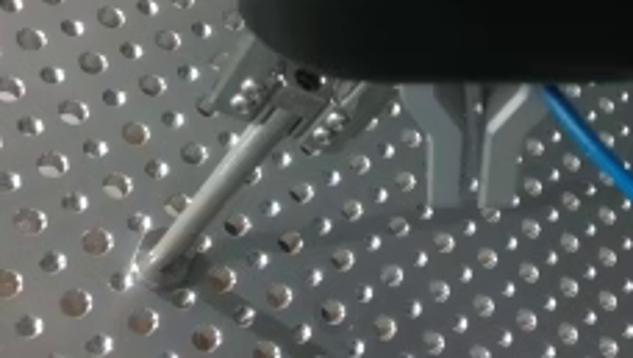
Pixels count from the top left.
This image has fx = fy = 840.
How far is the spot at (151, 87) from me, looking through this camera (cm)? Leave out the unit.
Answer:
30.1
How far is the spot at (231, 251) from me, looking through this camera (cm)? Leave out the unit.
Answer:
28.7
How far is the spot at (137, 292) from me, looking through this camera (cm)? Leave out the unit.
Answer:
27.0
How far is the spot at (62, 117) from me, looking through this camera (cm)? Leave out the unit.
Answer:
28.8
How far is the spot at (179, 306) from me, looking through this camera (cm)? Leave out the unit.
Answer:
27.3
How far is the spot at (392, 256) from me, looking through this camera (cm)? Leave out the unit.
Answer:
31.2
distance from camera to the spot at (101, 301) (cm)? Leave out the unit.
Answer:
26.5
